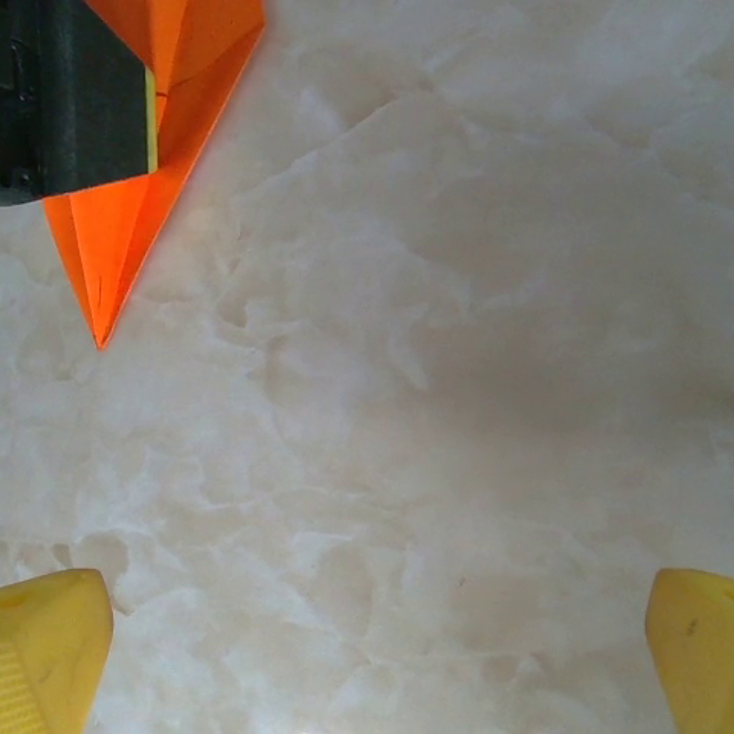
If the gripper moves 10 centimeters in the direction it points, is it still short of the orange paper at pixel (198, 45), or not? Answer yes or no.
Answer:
Yes
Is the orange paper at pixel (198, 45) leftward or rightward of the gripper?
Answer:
Left
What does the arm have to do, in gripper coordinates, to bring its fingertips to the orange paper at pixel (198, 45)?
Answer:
6.7 centimeters left; 8.6 centimeters up; 18.7 centimeters forward
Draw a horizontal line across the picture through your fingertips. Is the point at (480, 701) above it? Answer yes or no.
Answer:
No
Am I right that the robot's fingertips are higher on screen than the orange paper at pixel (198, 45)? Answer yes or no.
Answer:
No
